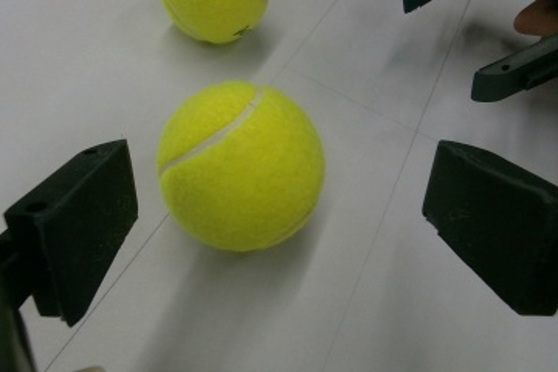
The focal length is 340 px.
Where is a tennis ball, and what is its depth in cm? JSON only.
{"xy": [241, 154], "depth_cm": 10.9}
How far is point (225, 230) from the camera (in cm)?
11.9
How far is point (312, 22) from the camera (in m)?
0.247
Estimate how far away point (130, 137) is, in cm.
17.7
